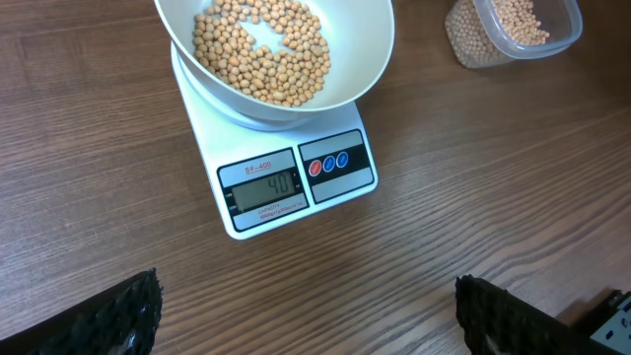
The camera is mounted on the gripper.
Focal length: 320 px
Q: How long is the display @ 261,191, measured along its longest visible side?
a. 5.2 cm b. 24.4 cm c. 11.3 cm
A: a.
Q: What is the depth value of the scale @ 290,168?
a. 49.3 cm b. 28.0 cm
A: b.
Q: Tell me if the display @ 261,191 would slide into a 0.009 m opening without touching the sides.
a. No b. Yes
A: a.
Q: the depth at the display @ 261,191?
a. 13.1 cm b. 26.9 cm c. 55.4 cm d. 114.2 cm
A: b.
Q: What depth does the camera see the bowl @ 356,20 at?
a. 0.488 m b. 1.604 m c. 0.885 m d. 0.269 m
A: d.
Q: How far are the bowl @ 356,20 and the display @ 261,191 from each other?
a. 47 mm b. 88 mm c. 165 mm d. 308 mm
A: c.
